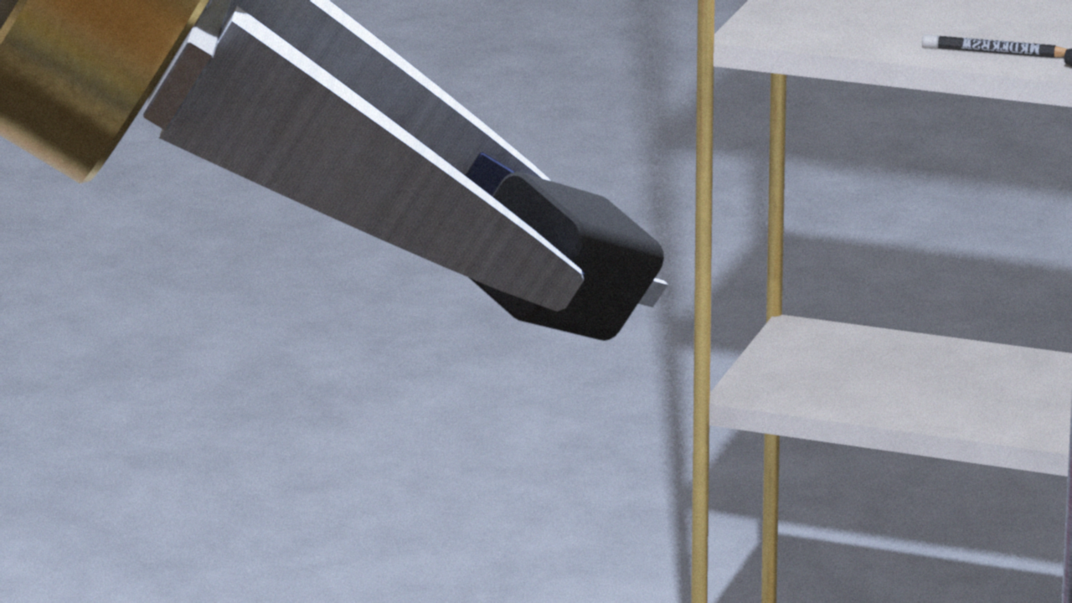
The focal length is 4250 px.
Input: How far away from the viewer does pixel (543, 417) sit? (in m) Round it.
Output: It's roughly 3.4 m from the lens.
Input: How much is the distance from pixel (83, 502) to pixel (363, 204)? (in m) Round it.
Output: About 2.4 m apart.
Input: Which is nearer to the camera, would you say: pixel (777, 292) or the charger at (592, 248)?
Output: The charger at (592, 248) is the nearer one.
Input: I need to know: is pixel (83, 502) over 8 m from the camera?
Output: no
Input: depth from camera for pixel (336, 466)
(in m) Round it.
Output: It's roughly 3.3 m from the lens.
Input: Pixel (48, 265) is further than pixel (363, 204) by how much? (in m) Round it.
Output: 2.8 m.
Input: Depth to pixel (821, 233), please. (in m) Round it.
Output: I'd say 3.8 m.
